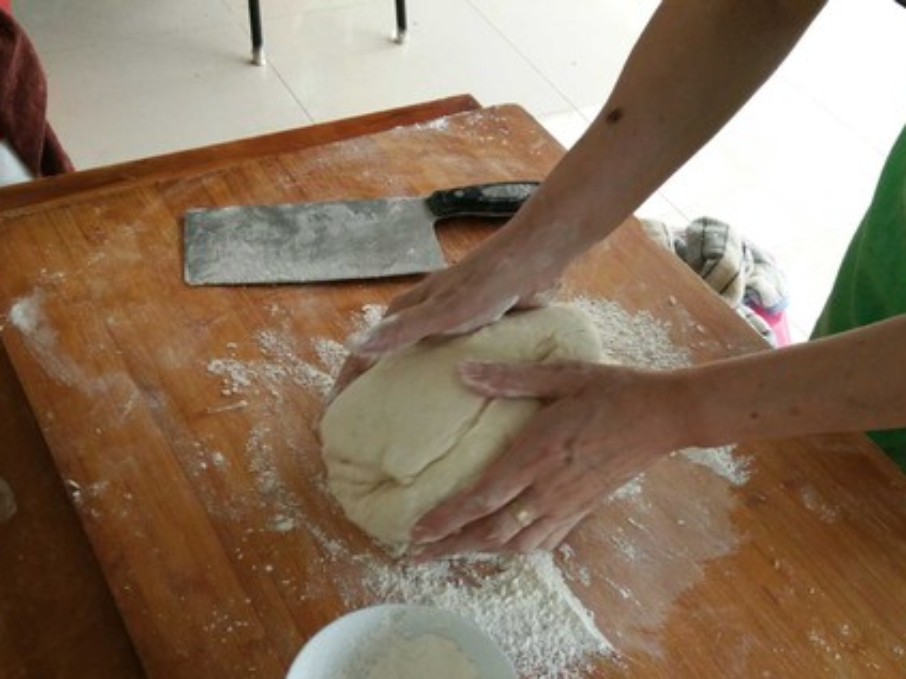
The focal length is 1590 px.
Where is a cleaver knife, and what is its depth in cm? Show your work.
Location: (335, 234)
Edges: (185, 255), (532, 191)
Size in the image = sqrt((532 - 185)**2 + (255 - 191)**2) = 353 px
True size ~ 29.1 cm
Depth = focal length * true size / size in the image = 1590 * 29.1 / 353 = 131.1 cm
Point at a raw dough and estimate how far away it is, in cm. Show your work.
Location: (435, 418)
Edges: (335, 495), (579, 309)
Size in the image = sqrt((579 - 335)**2 + (495 - 309)**2) = 307 px
True size ~ 21.9 cm
Depth = focal length * true size / size in the image = 1590 * 21.9 / 307 = 113.4 cm
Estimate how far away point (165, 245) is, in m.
1.306
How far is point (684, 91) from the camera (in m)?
1.180
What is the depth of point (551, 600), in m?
1.105
